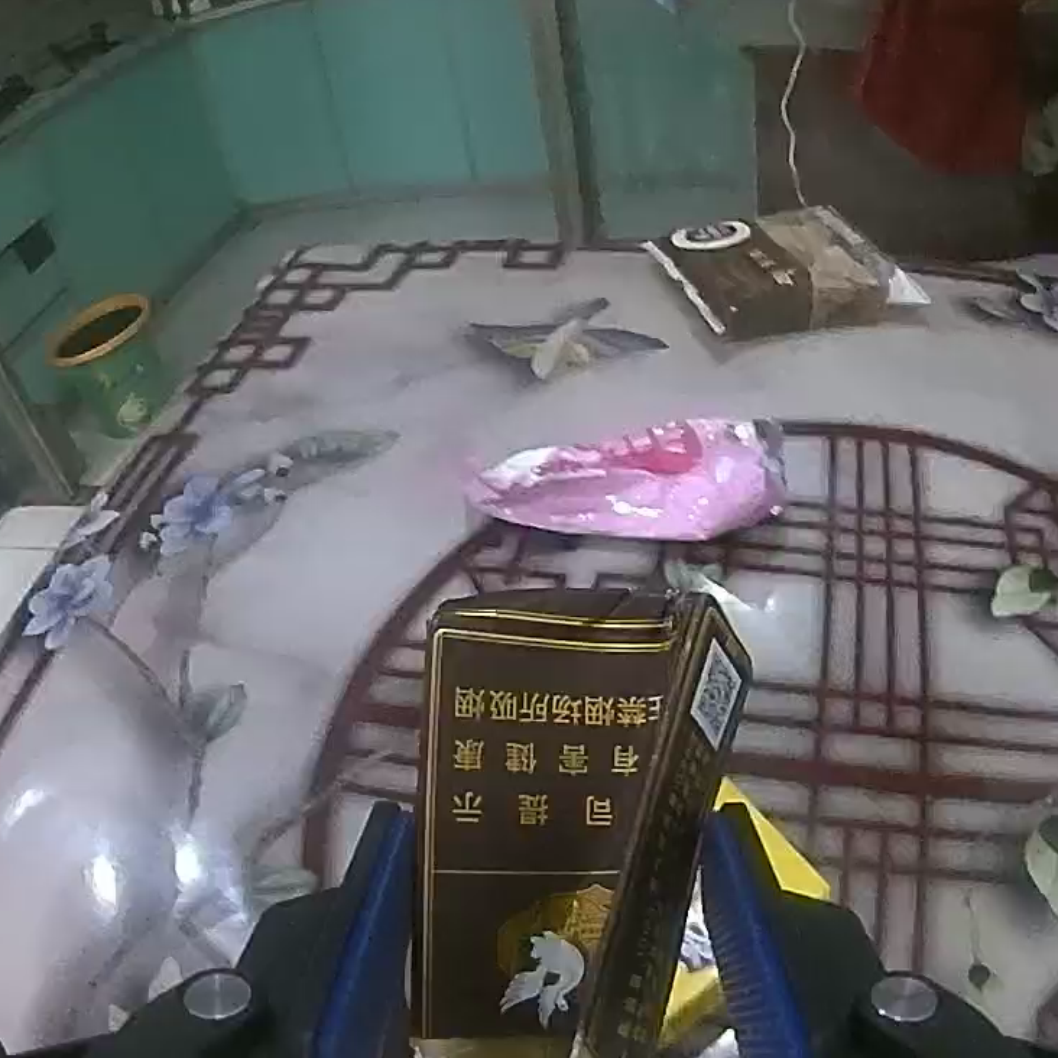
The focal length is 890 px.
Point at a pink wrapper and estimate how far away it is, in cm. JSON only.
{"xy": [678, 477], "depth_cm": 41.0}
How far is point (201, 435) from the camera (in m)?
0.532
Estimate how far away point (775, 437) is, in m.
0.400
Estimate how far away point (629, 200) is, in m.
1.110
